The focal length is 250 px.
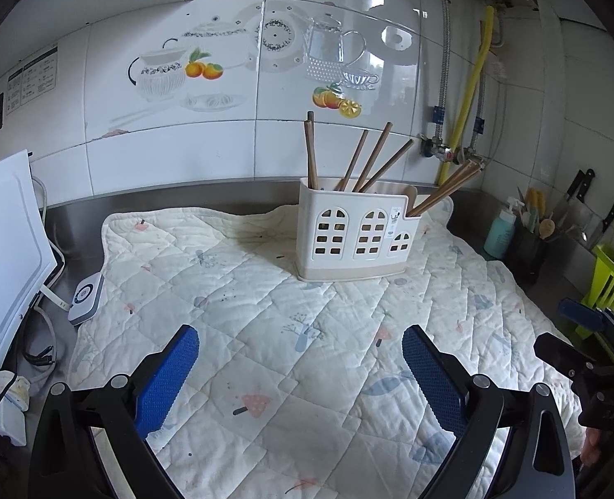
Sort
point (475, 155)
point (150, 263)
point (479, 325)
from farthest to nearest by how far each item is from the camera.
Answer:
point (475, 155), point (150, 263), point (479, 325)

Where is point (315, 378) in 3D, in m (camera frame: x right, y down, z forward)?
(0.009, 0.134, 0.240)

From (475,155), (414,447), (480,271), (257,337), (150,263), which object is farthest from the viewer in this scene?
(475,155)

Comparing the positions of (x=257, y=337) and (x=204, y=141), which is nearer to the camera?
(x=257, y=337)

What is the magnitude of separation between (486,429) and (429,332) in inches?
11.70

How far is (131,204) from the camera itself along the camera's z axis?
1.240 ft

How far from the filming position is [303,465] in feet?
0.517

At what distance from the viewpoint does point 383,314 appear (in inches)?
12.99

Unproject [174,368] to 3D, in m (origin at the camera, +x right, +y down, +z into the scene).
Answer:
(-0.049, 0.044, 0.077)

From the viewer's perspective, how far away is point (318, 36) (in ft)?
1.102

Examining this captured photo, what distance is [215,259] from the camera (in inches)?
15.94

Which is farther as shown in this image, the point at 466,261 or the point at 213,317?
the point at 466,261

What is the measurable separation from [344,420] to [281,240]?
13.43 inches

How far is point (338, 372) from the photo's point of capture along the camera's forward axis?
0.249 meters

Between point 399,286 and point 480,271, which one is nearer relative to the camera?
point 399,286

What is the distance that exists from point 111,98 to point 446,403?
0.540 meters

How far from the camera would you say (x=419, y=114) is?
18.42 inches

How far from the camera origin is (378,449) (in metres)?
0.172

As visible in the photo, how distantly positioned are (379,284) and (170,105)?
45.6 cm

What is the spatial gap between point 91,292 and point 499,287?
2.334 feet

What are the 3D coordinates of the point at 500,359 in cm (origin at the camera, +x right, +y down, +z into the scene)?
(27.1, 15.0, 25.2)

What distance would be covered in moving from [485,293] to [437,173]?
32.7 centimetres

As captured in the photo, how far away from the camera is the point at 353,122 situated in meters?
0.446
